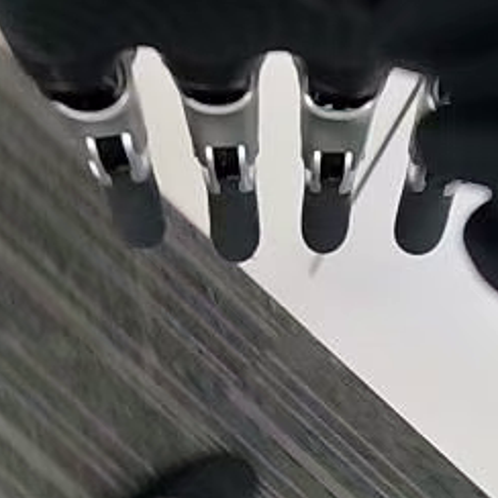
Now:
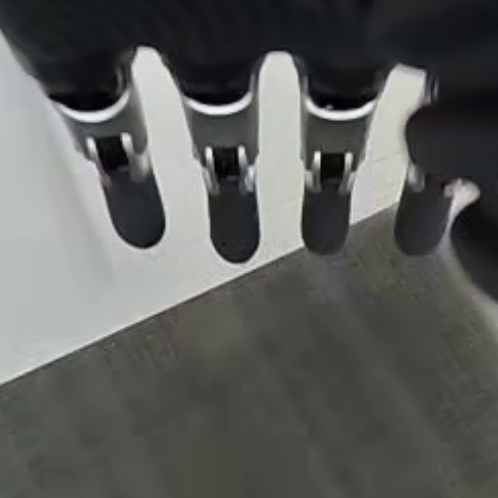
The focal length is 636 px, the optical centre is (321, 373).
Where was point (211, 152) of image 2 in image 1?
on the gripper
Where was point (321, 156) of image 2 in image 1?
on the gripper
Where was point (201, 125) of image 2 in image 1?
on the gripper
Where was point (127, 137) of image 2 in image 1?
on the gripper
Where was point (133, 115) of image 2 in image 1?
on the gripper
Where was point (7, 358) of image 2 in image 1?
out of view
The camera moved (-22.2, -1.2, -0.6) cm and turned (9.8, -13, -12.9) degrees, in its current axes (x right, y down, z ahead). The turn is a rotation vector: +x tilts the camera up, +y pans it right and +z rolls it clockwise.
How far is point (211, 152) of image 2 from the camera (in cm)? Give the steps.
Match in image 1: it moves with the camera, so can't triangulate
Depth by eye: about 16.0 cm
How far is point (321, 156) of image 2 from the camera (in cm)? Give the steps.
Match in image 1: it moves with the camera, so can't triangulate
Depth by eye: about 15.1 cm
